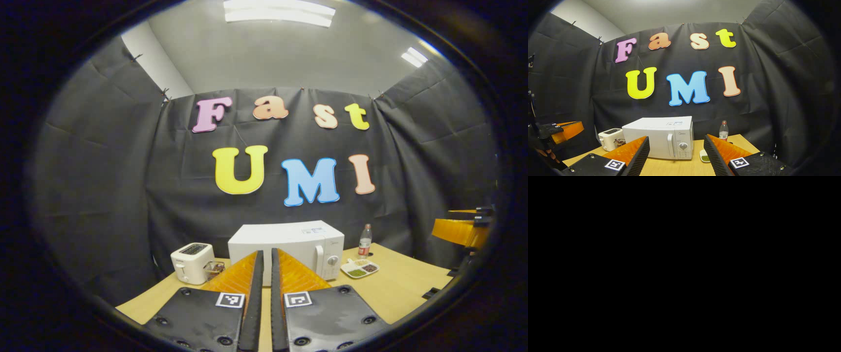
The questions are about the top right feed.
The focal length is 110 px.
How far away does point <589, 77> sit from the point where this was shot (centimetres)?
93.4
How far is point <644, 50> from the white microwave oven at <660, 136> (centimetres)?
95.8
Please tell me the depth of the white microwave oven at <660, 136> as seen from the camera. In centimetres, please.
50.3
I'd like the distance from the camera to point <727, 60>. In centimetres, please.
95.6
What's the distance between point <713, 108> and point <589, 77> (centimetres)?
142.2
